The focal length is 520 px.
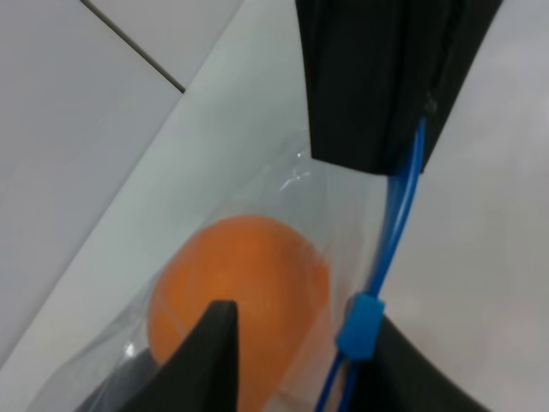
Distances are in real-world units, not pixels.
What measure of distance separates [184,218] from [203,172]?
3.9 cm

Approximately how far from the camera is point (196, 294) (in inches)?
7.99

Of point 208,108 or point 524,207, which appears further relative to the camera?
point 208,108

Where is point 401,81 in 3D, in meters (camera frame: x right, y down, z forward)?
(0.021, -0.022, 0.090)

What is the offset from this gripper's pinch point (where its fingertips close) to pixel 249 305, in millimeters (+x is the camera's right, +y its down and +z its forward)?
(-15, 6, 74)

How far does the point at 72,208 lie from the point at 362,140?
0.37 meters

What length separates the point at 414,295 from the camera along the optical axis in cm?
22.8

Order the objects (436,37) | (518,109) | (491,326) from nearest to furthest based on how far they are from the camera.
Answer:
(436,37)
(491,326)
(518,109)

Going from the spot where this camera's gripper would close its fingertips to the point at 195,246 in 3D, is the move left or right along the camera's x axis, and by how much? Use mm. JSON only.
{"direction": "left", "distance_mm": 39}

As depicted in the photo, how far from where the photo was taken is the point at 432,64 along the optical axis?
0.290 ft

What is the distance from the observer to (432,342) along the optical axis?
0.21m

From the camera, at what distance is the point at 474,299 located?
0.693 ft

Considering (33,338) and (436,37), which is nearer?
(436,37)

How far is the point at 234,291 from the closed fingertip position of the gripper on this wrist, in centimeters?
7.9

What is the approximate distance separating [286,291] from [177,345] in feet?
0.15

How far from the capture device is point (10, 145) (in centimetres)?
37.4

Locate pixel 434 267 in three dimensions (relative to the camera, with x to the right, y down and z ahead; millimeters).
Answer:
(68, 26, 229)

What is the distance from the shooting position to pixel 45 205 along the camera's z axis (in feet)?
1.32

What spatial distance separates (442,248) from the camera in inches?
9.12

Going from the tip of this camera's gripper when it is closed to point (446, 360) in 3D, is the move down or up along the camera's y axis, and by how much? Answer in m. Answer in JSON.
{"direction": "down", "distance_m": 0.029}

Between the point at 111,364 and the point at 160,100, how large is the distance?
0.739 feet

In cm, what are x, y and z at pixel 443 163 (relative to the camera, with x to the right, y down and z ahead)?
(8.0, -2.2, 25.6)

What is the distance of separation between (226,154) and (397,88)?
0.961ft

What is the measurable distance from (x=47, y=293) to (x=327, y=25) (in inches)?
15.26

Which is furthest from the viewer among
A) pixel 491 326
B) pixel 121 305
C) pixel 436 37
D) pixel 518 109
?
pixel 121 305

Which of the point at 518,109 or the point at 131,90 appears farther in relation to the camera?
the point at 131,90

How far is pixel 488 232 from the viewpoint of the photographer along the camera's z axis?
0.730 feet
